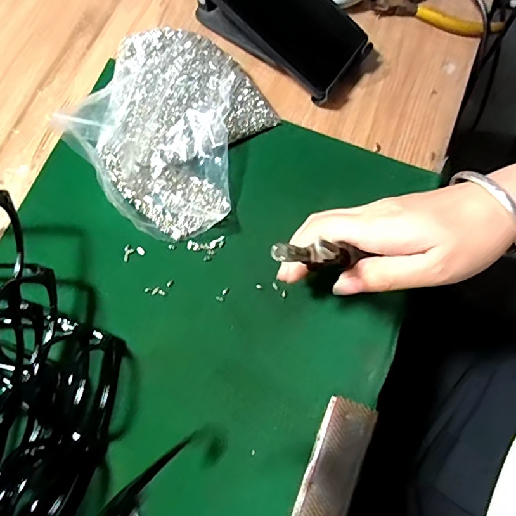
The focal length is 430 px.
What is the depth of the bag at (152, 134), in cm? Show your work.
Edge pixels: (90, 94), (226, 216)
Actual size ≈ 15.0 cm
Apparent size = √((226 − 90)² + (216 − 94)²) = 183 px
Distance = focal length × actual size / apparent size = 430 × 15.0 / 183 = 35.2 cm
